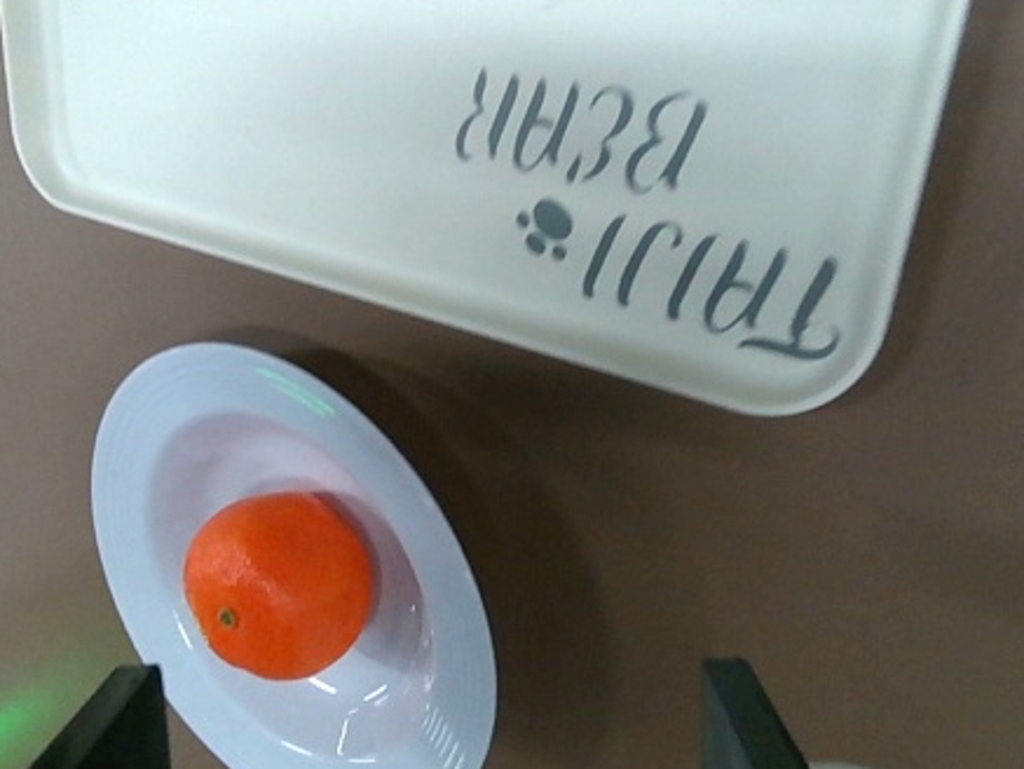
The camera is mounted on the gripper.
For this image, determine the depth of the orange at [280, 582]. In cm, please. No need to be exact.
34 centimeters

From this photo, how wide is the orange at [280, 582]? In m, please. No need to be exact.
0.07 meters

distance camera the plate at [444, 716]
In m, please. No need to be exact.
0.35 meters

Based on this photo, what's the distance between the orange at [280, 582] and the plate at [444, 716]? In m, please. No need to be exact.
0.08 meters

